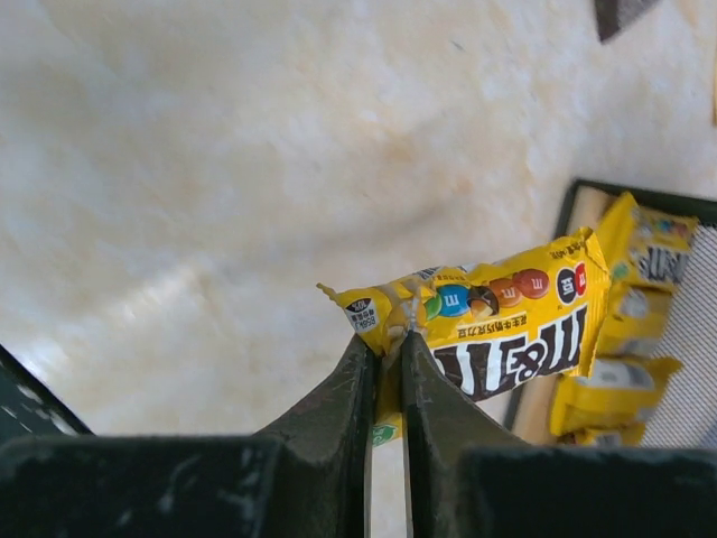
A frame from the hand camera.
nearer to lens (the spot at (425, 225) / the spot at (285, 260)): the spot at (285, 260)
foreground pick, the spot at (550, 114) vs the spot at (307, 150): the spot at (307, 150)
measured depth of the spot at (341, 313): 24.7 cm
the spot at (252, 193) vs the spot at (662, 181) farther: the spot at (662, 181)
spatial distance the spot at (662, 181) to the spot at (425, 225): 24.8 cm
